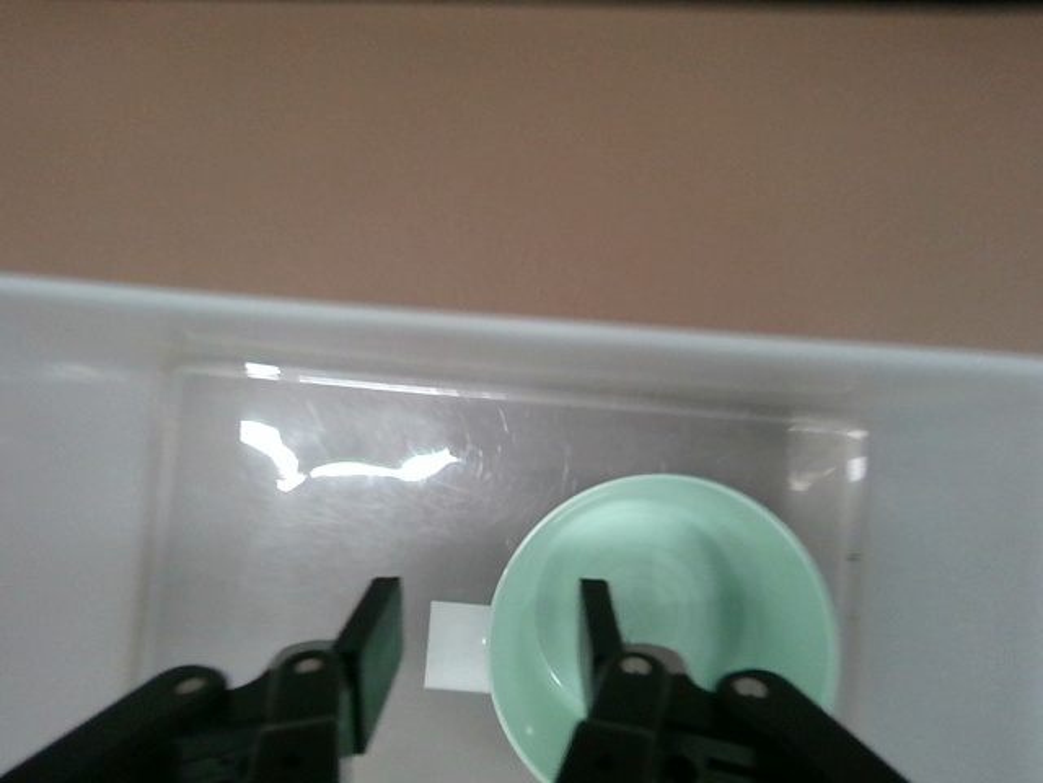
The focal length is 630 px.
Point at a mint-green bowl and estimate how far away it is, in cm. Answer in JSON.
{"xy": [714, 583], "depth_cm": 26.0}
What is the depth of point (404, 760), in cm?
25.9
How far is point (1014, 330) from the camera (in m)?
0.267
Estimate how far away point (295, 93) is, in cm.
27.5
